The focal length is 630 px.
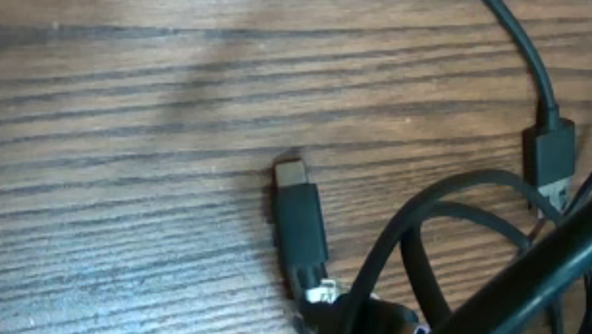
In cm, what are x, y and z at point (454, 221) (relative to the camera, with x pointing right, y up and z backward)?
(5.0, -1.7, -19.4)

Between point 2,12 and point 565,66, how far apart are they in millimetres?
149

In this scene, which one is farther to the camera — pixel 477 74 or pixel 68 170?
pixel 477 74

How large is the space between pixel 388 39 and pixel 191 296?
3.44 inches

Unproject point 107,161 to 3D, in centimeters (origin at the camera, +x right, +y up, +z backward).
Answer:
(-4.5, 0.1, -15.5)

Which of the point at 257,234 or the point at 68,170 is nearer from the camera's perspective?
the point at 68,170

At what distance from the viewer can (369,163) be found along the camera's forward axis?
177mm

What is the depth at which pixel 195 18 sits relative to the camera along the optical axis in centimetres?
14.9

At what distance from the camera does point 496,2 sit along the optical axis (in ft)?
0.55

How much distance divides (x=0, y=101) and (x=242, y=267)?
0.238 ft

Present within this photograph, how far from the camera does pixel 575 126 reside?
0.19 m

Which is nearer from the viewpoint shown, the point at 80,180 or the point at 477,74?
the point at 80,180

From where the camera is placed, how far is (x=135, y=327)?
0.567 ft

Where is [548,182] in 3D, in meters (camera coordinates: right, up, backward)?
(0.080, -0.005, -0.192)

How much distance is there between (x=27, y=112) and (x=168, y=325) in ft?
0.22

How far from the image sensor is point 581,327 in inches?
8.94

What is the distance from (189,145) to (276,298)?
0.05 metres

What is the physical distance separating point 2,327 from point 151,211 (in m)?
0.05

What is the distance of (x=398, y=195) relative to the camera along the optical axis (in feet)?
0.60

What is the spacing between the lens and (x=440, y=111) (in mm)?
178

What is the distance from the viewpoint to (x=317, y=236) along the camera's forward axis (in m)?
0.17
